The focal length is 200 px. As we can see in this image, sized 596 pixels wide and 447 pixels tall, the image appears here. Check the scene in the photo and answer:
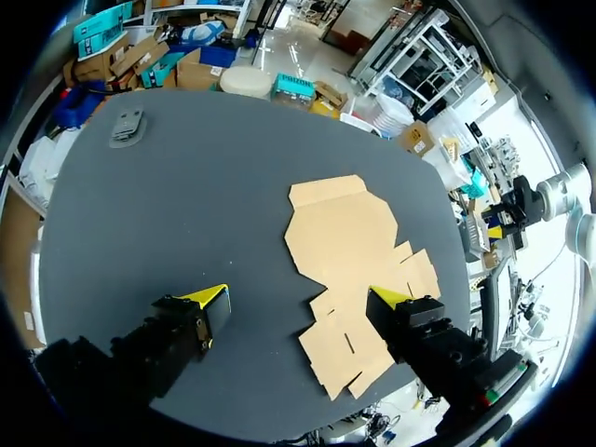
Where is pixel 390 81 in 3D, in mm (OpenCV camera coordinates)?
(1426, -2151, 2281)

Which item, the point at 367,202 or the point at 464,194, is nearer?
the point at 367,202

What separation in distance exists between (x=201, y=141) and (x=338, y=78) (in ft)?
9.828

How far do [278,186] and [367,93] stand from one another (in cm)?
294.2

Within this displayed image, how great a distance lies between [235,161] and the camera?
1.012 ft

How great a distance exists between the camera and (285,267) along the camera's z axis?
0.907 feet

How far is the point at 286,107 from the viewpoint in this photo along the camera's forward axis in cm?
41.8

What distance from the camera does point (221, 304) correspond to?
0.305 ft

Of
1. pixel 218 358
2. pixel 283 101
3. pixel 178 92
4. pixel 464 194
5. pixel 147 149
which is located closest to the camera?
pixel 218 358

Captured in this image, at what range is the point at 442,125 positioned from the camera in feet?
4.428

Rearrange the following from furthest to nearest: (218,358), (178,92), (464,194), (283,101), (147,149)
(283,101)
(464,194)
(178,92)
(147,149)
(218,358)

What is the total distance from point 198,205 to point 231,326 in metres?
0.174

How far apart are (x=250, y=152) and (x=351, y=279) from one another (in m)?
0.281

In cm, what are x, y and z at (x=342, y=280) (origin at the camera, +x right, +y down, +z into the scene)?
(6.9, 10.1, 30.3)

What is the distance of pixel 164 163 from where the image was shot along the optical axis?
25.5 cm

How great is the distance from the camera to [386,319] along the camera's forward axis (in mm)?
80

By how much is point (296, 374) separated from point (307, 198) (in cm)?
28.5

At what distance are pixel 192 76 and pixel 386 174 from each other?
4.781ft

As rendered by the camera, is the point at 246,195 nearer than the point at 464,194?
Yes

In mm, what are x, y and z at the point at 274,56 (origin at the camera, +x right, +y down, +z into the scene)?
(-354, -2276, 2043)

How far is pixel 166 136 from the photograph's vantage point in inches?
10.67

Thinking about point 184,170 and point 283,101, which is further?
point 283,101

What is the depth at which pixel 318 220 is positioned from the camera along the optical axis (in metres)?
0.327
